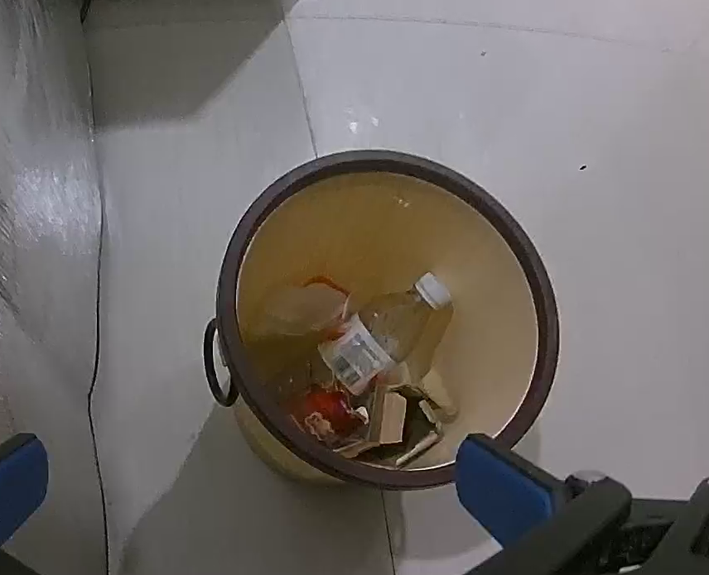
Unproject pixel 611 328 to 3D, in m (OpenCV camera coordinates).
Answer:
(0.344, 0.053, 0.774)

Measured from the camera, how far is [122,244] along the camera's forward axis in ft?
2.15

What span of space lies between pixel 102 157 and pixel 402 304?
41.0cm

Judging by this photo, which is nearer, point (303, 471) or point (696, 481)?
point (303, 471)

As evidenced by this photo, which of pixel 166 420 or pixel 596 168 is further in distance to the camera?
pixel 596 168

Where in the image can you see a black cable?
(97, 358)

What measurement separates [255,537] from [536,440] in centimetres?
33.7

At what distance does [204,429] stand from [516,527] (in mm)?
531

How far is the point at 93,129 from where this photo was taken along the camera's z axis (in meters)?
0.67

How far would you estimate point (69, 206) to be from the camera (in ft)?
1.56

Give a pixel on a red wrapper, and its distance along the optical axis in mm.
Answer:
[327, 404], 536 mm

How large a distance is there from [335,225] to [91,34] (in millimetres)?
527

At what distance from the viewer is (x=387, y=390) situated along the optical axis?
1.728ft

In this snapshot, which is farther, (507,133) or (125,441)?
(507,133)

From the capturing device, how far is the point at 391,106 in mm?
827

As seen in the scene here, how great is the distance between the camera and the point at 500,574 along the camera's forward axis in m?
0.07

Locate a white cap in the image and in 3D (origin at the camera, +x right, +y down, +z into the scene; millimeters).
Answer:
[432, 289], at (69, 2, 545)

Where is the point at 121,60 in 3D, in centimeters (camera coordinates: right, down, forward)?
(-30.5, -31.0, 75.3)

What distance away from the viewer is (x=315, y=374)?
1.836 feet

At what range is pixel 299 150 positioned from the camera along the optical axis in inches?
30.01
